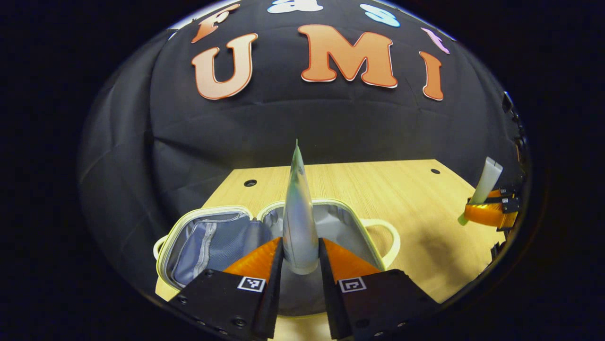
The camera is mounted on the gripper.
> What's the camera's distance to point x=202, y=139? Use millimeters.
around 568 millimeters
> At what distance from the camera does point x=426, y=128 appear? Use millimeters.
around 534 millimeters
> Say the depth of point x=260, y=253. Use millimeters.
around 105 millimeters
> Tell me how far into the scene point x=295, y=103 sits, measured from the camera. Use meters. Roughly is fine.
around 0.50 meters
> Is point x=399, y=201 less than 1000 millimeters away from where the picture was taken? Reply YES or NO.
YES
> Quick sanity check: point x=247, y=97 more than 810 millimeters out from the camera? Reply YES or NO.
NO
